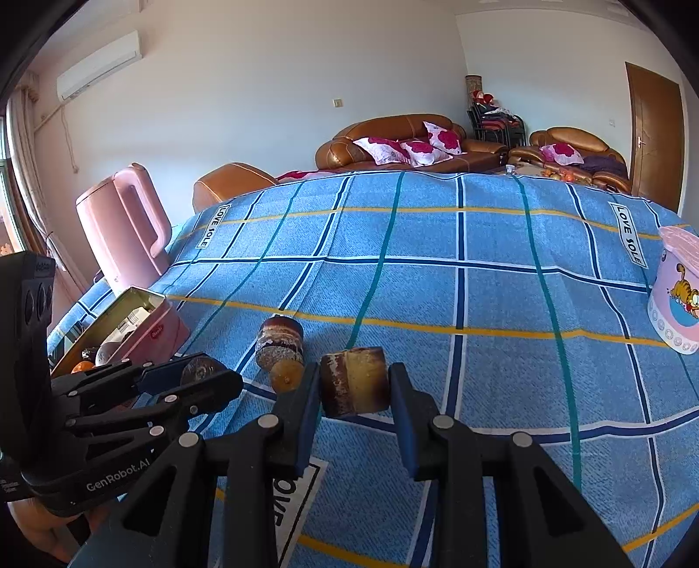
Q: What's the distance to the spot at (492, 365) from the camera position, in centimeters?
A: around 15.4 centimeters
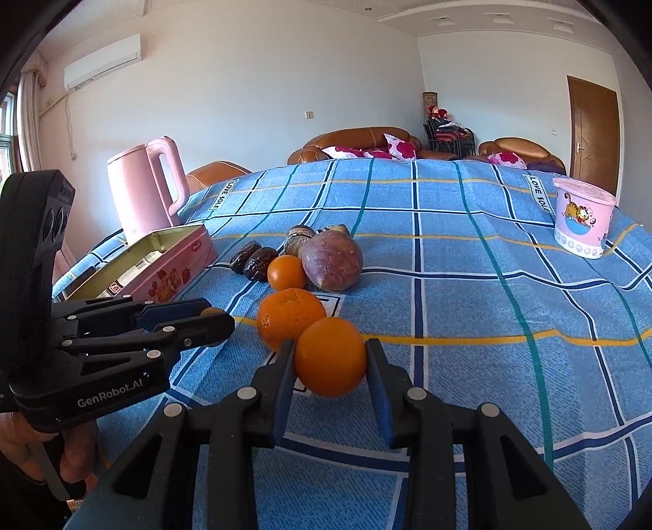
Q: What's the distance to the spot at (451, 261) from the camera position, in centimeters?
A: around 22.0 centimeters
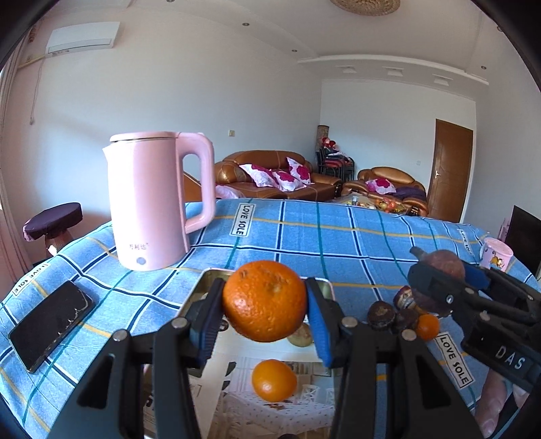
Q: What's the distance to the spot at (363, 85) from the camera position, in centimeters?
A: around 324.7 centimeters
